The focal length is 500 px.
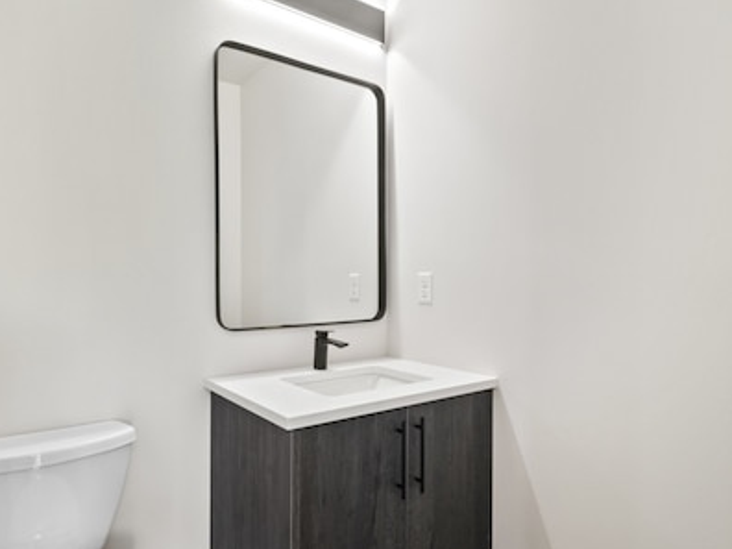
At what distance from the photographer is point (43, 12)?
1437mm

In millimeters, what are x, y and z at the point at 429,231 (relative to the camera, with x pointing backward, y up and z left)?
(-2063, 171, -252)

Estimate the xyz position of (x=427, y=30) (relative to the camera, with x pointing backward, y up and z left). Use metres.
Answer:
(-2.08, 0.99, -0.24)

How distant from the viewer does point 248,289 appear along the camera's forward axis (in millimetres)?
1855

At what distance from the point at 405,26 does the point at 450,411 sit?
161cm

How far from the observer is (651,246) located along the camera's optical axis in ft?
4.66

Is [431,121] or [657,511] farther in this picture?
[431,121]

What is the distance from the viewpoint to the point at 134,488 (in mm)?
1555

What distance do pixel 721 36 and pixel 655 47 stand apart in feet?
0.49

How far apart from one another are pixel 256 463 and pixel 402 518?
480 mm

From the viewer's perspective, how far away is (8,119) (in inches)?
54.0

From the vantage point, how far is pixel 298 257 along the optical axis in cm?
203

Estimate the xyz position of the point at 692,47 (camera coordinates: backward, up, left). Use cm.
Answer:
(-135, 58, -82)

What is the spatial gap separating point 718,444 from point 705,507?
166mm

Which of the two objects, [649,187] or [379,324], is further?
[379,324]

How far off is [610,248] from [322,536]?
45.5 inches

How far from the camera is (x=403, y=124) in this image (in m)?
2.19

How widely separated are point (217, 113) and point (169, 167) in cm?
27

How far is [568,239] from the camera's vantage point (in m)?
1.60

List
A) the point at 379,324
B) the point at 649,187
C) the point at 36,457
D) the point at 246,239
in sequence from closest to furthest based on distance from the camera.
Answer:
the point at 36,457
the point at 649,187
the point at 246,239
the point at 379,324

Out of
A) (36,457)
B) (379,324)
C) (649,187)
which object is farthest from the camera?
(379,324)

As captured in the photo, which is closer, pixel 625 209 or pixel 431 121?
pixel 625 209

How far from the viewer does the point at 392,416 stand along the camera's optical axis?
4.93 feet
